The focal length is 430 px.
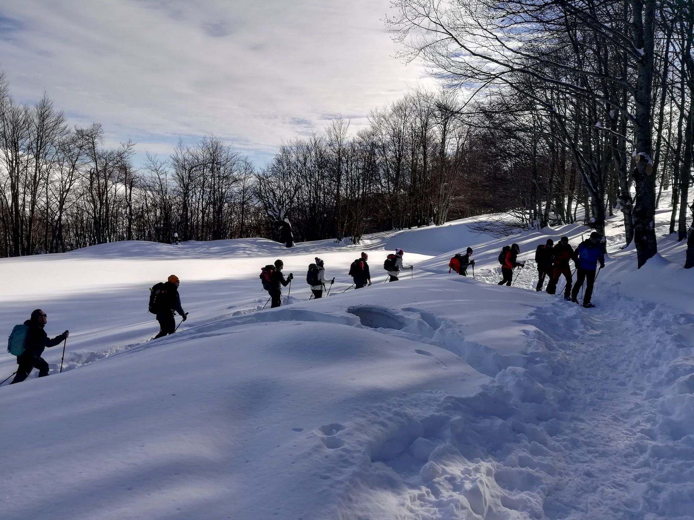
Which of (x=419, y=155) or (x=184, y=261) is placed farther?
(x=419, y=155)

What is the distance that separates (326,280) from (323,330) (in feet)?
37.2

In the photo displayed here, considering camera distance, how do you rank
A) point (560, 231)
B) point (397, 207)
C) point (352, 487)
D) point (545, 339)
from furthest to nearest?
point (397, 207), point (560, 231), point (545, 339), point (352, 487)

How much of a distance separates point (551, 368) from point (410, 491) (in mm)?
3285

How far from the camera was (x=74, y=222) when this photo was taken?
51.2m

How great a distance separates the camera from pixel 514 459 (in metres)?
3.42

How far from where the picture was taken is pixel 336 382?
3.98 metres

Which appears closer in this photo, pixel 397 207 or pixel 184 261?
pixel 184 261

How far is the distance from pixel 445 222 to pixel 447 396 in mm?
42698

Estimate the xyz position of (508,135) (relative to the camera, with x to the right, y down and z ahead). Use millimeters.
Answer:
(6796, -5247, 17984)

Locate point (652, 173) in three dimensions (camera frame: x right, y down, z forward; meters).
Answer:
(7.19, -2.05, 10.07)

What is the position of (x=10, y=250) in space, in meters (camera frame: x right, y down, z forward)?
(-33.42, -0.99, 42.53)

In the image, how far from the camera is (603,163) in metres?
19.7

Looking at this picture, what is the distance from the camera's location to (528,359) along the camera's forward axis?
5.41 meters

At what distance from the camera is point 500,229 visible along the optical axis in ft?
107

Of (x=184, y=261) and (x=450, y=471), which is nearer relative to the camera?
(x=450, y=471)

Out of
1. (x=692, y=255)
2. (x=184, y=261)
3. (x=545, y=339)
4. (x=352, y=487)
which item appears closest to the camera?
(x=352, y=487)

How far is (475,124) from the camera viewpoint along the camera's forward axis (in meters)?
11.7

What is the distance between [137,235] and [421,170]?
36.2 m

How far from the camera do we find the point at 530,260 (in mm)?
21359

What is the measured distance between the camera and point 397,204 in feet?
141

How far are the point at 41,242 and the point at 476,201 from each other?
46.2 meters

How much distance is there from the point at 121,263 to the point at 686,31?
21.6 metres
